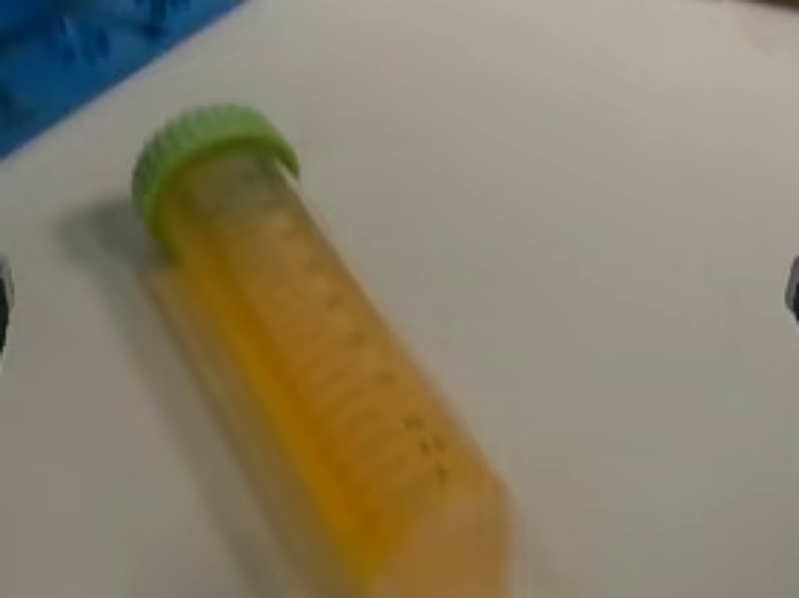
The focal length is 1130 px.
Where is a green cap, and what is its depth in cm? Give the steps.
Position in the image: (199, 135)
Edge pixels: (133, 191), (274, 127)
Apparent span = sqrt((274 - 133)^2 + (191 - 127)^2) = 155 px
True span: about 3.2 cm
Distance from the camera = focal length * true span / apparent span = 1130 * 3.2 / 155 = 23.3 cm
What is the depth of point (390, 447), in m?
0.177
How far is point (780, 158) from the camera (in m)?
0.273
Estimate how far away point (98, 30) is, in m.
0.283
